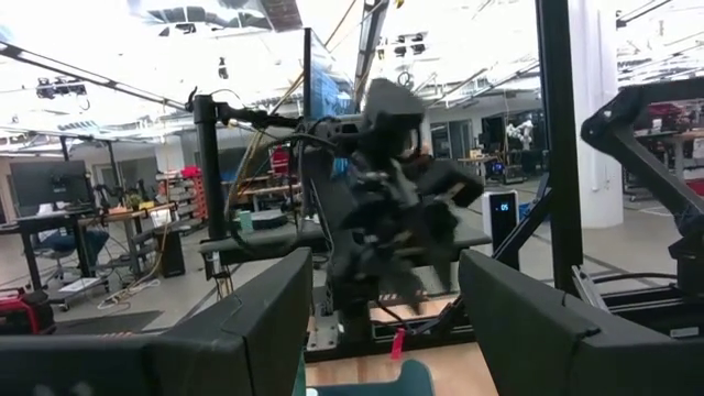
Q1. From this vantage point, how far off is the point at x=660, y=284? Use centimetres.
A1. 65.7 centimetres

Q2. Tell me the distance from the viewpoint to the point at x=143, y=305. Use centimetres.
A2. 314.5 centimetres

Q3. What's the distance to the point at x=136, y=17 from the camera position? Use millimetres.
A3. 3321 millimetres

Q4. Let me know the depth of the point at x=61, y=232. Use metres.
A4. 3.526 metres

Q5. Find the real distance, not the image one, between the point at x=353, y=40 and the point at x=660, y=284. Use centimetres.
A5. 360.6 centimetres

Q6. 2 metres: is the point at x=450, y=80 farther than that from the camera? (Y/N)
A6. Y

